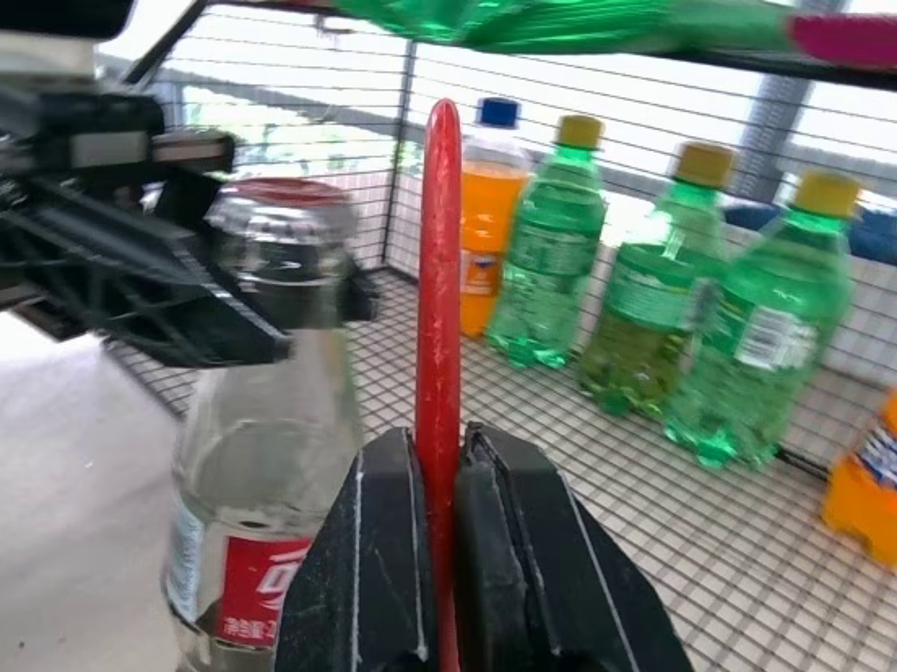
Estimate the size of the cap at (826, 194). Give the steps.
Actual size ≈ 2.0 cm
Opposite edges: (821, 214), (832, 172)
Size in pixels = √((832 - 821)² + (214 - 172)²) = 43 px
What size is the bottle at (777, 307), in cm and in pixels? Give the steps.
Actual size ≈ 15.8 cm
Opposite edges: (702, 461), (843, 176)
Size in pixels = √((843 - 702)² + (461 - 176)²) = 318 px
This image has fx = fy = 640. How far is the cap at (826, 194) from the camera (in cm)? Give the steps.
Distance from the camera = focal length · actual size / size in pixels = 640 · 2.0 / 43 = 29.8 cm
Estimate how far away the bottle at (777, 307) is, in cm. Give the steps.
Distance from the camera = focal length · actual size / size in pixels = 640 · 15.8 / 318 = 31.8 cm
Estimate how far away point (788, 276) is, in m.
0.304
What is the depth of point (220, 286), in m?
0.121
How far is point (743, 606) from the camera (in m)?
0.279
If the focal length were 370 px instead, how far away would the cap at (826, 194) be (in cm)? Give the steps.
Distance from the camera = focal length · actual size / size in pixels = 370 · 2.0 / 43 = 17.2 cm
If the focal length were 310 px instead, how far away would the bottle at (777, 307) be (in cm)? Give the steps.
Distance from the camera = focal length · actual size / size in pixels = 310 · 15.8 / 318 = 15.4 cm
